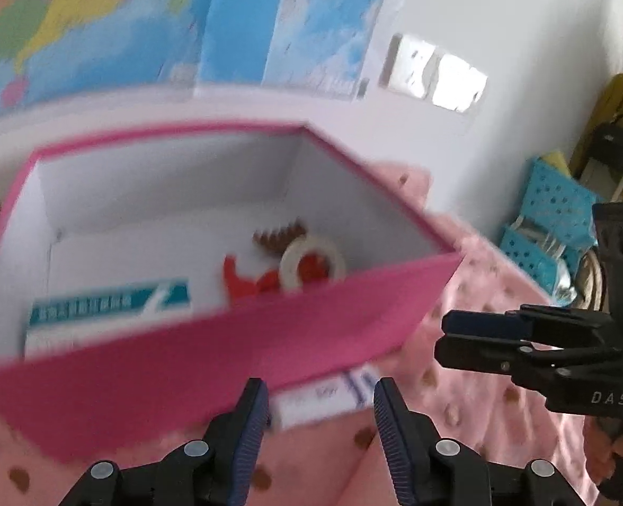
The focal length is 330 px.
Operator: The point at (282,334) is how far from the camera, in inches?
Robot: Its depth is about 6.1 in.
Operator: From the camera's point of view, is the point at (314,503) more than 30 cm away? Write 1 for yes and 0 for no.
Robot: 0
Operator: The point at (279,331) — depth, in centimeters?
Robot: Estimated at 15.2 cm.
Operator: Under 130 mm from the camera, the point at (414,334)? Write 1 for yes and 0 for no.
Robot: 0
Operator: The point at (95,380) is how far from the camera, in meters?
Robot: It's 0.106 m away.
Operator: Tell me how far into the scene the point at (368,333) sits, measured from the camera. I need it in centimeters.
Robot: Roughly 21.0 cm from the viewpoint.
